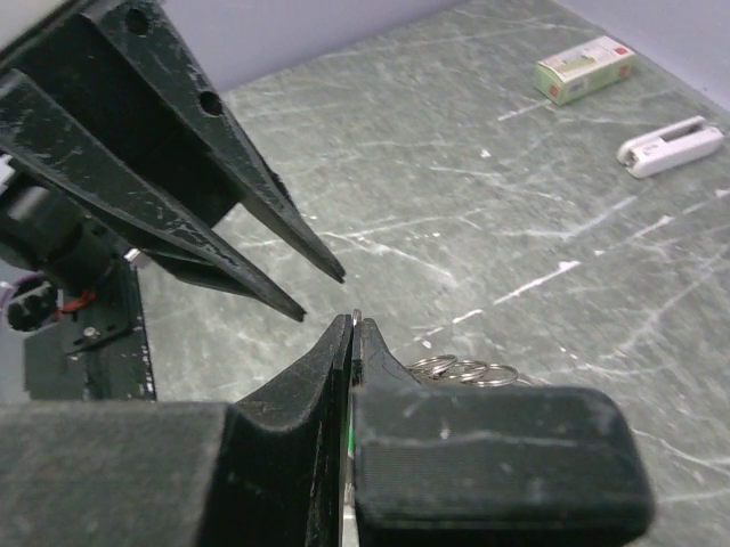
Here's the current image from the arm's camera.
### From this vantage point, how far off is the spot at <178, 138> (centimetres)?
About 18.3 cm.

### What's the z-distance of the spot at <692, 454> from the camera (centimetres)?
Around 34.3 cm.

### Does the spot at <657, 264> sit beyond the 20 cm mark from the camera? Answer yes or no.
yes

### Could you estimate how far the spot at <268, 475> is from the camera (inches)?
The camera is 1.5 in from the spot at <268, 475>.

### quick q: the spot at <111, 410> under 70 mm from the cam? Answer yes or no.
yes

